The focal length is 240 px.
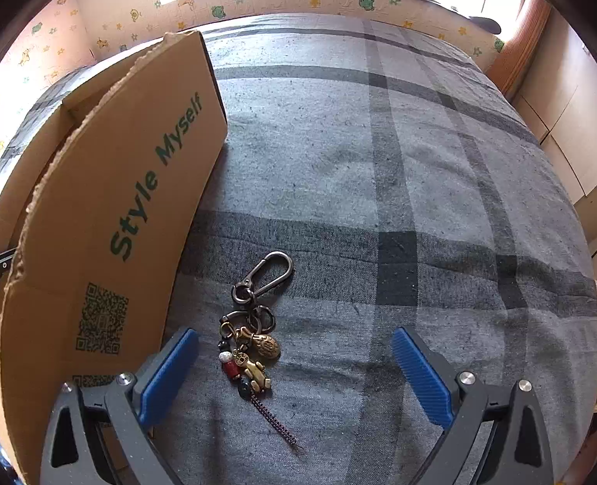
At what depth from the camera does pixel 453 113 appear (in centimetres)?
25.4

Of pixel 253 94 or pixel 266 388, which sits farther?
pixel 253 94

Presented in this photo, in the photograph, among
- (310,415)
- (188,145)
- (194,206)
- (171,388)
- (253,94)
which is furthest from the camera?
(253,94)

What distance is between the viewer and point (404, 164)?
19.7 centimetres

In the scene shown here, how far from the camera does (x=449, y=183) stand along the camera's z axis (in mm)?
187

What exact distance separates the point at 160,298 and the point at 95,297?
5.5 cm

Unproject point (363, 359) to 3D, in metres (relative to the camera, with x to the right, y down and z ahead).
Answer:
(0.039, 0.069, 0.127)

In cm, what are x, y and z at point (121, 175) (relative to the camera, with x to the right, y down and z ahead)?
(-8.6, -3.5, 9.0)

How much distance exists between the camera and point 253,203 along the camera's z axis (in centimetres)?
18.0

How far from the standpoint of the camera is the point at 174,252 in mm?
146

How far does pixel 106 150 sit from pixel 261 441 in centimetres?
17.4

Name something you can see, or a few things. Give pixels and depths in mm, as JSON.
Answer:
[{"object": "grey checked bed", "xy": [379, 164], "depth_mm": 198}, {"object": "keychain", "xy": [251, 339], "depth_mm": 133}]

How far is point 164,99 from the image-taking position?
0.107 metres

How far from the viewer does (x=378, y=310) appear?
0.139 metres

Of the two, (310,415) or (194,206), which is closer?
(310,415)

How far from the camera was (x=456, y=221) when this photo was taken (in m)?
0.166

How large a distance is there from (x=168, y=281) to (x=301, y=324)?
91 mm

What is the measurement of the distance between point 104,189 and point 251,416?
0.144 metres
